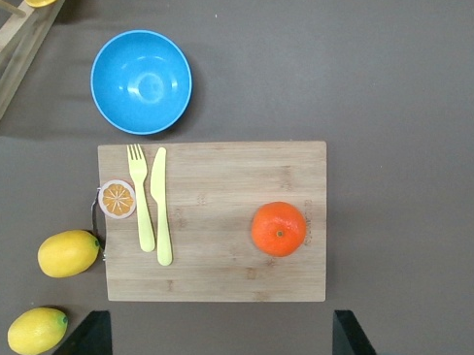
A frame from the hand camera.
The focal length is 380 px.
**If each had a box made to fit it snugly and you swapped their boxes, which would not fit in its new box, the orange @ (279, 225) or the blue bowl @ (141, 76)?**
the blue bowl

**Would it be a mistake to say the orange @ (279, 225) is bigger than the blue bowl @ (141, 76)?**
yes

